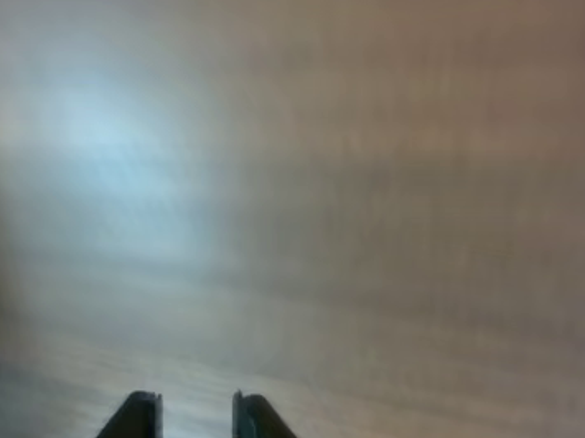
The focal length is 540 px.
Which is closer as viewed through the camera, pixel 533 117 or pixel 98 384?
pixel 533 117

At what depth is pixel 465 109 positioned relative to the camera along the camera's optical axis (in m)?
0.28

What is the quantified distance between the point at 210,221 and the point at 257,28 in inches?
4.62

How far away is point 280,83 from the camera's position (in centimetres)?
31.1

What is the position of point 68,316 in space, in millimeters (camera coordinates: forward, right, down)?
(336, -149, 66)

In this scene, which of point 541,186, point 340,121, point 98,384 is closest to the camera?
point 541,186

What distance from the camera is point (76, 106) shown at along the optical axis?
34.8 centimetres

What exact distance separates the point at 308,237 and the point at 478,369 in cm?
10.3

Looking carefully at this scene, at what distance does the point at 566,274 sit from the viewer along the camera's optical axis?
0.878 feet

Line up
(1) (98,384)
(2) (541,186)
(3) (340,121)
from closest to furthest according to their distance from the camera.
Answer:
1. (2) (541,186)
2. (3) (340,121)
3. (1) (98,384)

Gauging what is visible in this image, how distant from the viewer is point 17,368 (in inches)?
13.52

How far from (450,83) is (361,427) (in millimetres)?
181

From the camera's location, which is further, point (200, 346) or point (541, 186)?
point (200, 346)

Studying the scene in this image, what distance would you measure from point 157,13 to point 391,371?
0.26 meters

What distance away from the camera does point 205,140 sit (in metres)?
0.32

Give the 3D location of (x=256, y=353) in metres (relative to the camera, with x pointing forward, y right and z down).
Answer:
(0.301, -0.021, 0.075)

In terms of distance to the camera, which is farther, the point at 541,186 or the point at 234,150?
the point at 234,150

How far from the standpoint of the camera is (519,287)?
0.27 meters

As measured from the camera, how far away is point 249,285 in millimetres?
306

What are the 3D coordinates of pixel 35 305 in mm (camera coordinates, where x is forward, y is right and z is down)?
(344, -177, 60)

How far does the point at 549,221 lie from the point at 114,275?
240 millimetres

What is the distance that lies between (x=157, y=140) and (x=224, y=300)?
0.11 m

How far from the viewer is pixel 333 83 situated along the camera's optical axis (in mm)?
302
